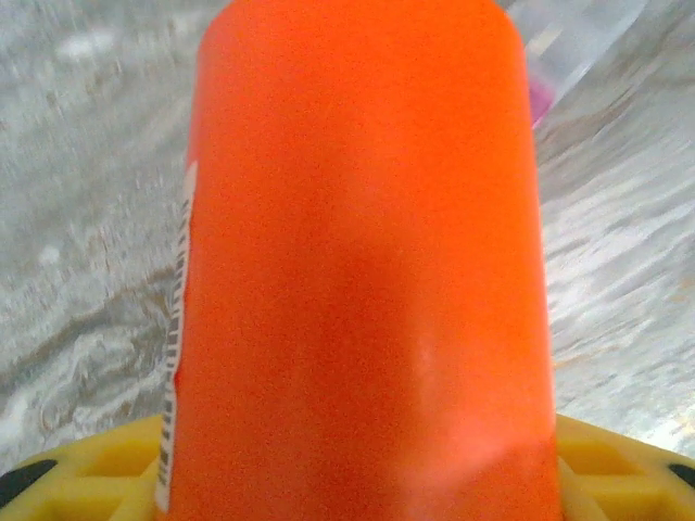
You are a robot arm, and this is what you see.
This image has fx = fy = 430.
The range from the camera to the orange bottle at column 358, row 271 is 0.053 m.
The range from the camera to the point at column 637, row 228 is 0.172 m.
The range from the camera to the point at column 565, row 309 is 0.170 m.
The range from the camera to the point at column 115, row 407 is 0.188 m.
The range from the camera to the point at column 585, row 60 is 0.166 m.
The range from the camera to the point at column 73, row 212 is 0.208 m.
